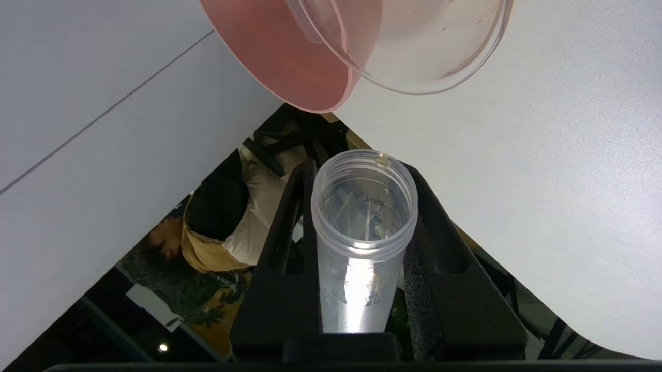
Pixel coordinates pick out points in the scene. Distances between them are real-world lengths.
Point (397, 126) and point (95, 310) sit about 3141 mm from each other.
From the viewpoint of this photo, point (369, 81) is 316 mm away.
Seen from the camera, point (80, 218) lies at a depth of 439 mm.
